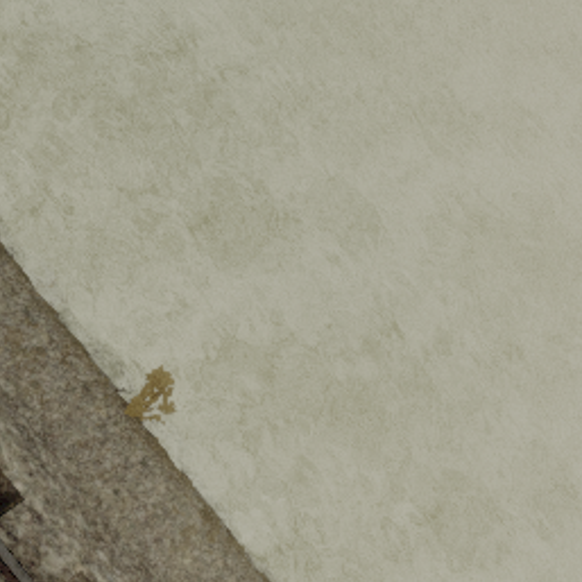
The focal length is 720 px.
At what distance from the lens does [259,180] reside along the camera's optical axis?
1174cm

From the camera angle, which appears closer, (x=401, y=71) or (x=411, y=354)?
(x=411, y=354)

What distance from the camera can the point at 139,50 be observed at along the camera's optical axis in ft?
39.1

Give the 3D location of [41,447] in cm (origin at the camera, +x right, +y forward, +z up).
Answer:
(-245, 690, -155)

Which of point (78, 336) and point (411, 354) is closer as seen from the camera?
point (78, 336)

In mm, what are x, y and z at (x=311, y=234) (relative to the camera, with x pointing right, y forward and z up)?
(302, 11674, 750)

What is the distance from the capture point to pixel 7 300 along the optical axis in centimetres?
766

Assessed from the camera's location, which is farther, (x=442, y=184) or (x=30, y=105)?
(x=442, y=184)

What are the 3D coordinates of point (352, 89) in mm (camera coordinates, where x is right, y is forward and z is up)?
(1043, 13819, 3290)

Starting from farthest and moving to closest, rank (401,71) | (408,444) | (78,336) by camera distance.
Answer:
(401,71)
(408,444)
(78,336)

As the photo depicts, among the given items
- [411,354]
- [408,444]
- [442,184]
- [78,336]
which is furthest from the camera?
[442,184]

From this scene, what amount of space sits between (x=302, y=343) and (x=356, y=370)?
928 mm

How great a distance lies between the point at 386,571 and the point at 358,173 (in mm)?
6664

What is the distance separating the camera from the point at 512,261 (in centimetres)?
1355

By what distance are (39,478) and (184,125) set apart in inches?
255

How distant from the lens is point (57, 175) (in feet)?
33.2

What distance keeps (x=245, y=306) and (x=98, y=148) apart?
2.94 meters

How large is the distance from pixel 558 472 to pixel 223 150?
23.9ft

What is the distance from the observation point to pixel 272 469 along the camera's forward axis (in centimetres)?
925

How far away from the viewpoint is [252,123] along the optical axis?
12.3 metres

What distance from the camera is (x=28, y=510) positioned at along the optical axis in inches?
253

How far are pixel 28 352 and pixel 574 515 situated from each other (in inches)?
339

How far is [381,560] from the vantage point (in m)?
9.24
